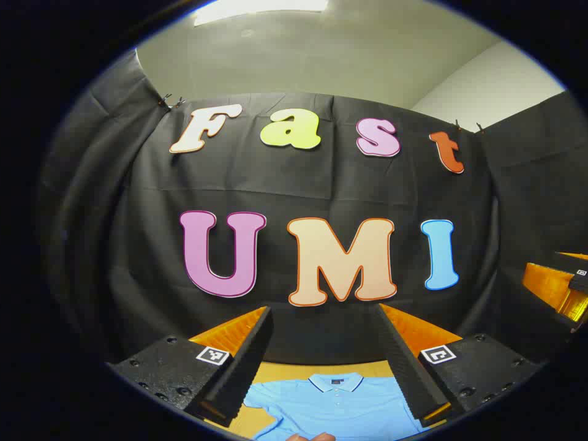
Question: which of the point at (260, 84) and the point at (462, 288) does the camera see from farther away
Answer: The point at (260, 84).

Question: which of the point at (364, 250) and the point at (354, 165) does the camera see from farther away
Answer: The point at (354, 165).

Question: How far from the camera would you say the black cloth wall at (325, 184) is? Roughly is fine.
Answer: Approx. 619 millimeters.

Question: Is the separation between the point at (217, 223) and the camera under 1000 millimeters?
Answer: Yes.

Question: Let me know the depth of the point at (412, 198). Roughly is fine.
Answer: Approx. 571 millimeters.

